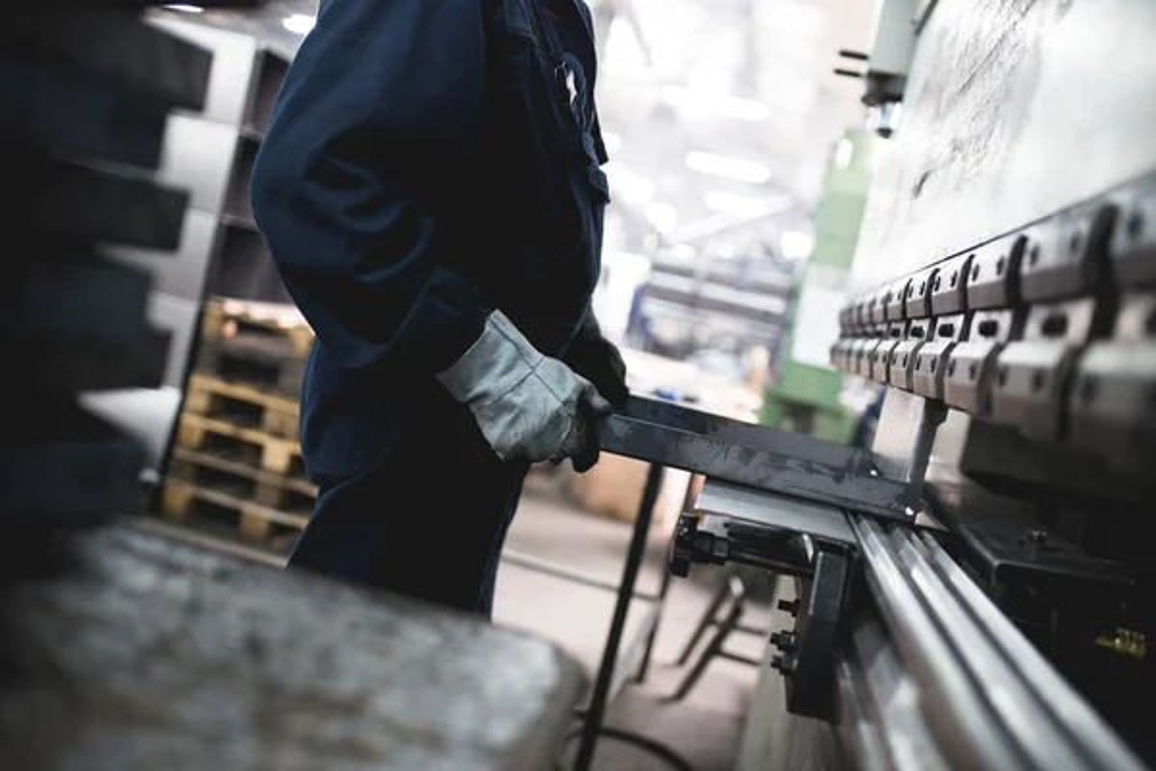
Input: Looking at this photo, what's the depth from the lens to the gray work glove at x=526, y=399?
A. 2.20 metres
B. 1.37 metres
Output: B
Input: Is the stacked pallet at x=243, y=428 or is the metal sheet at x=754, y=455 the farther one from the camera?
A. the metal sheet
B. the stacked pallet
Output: B
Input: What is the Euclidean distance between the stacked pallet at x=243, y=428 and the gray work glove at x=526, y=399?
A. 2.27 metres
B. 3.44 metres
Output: A
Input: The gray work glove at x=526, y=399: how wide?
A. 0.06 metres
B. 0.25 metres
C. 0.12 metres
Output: C
